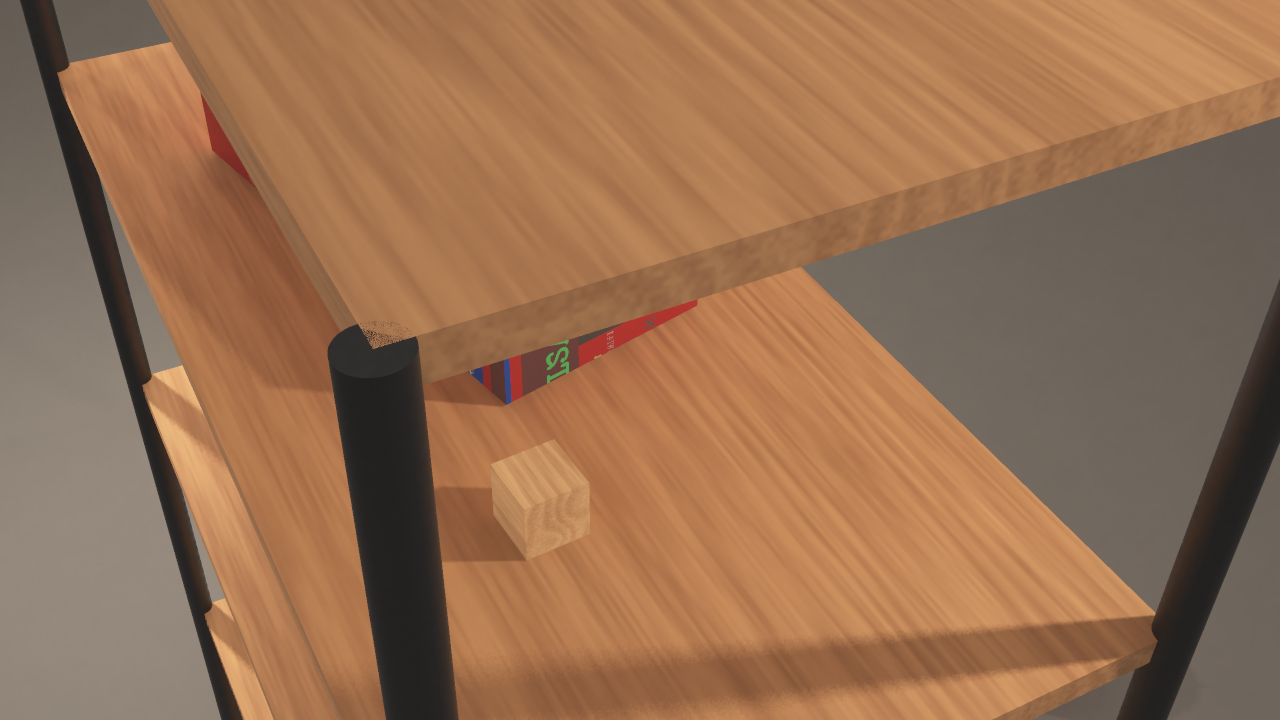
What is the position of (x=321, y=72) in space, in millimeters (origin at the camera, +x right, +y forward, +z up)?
(-55, 249, 49)

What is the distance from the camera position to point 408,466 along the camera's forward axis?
199 mm

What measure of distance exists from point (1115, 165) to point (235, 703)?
2.398ft

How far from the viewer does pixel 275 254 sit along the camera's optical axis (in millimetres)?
493

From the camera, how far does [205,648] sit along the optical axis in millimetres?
820

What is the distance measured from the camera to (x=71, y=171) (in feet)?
2.02

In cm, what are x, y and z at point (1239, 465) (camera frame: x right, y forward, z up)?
(13.5, 32.7, -2.4)

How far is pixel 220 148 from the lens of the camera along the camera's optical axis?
53.4 centimetres

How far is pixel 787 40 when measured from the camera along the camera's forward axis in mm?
260

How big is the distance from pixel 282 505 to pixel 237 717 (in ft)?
1.69

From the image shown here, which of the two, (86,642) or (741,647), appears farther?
(86,642)

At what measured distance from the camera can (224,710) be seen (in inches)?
33.70

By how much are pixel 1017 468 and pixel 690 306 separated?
29.43 inches

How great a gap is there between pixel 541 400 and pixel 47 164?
1.21 m

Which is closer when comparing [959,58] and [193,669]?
[959,58]

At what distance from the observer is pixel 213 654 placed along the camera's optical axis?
82.3 centimetres

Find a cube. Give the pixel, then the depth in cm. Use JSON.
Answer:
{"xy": [540, 499], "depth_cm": 37.8}

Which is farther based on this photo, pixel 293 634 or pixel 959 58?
pixel 293 634
